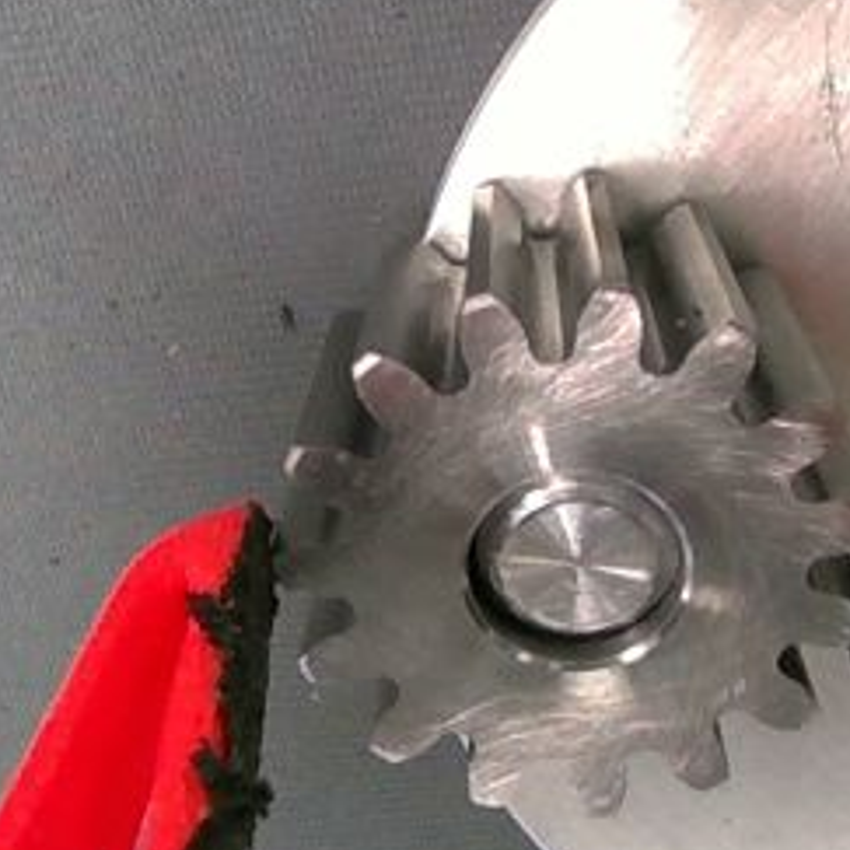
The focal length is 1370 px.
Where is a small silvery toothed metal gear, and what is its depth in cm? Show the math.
Position in the image: (575, 473)
Edges: (371, 313), (784, 726)
Apparent span = sqrt((784 - 371)^2 + (726 - 313)^2) = 584 px
Physical span ≈ 4.1 cm
Depth = focal length * physical span / apparent span = 1370 * 4.1 / 584 = 9.6 cm
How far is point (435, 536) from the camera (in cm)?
9.1
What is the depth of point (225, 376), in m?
0.125
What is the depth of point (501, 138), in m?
0.108
